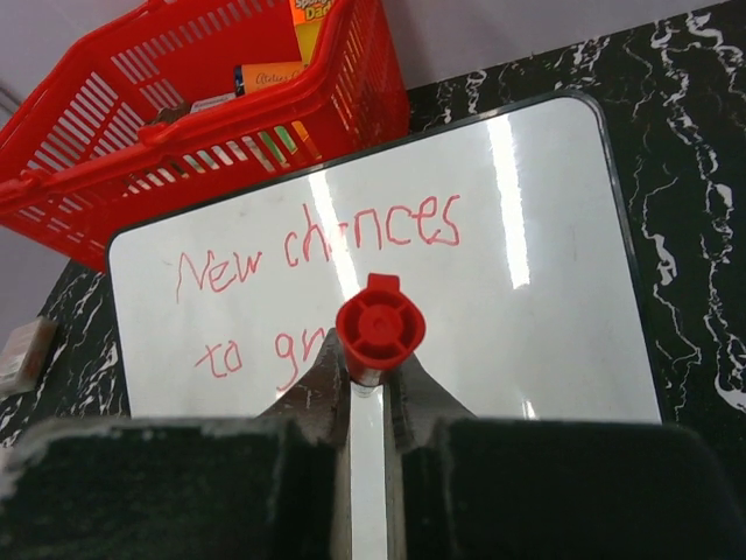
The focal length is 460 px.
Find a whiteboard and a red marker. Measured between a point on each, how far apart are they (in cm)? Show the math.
Whiteboard: at (491, 212), depth ≈ 28.7 cm
Red marker: at (379, 323), depth ≈ 7.7 cm
Gap in the image plane ≈ 8.8 cm
Depth gap = 28.7 − 7.7 = 21.0 cm
Distance = √(gap in the image plane² + depth gap²) = √(8.8² + 21.0²) = 22.8 cm
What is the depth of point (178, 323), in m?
0.383
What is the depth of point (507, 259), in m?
0.286
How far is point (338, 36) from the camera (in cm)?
33.5
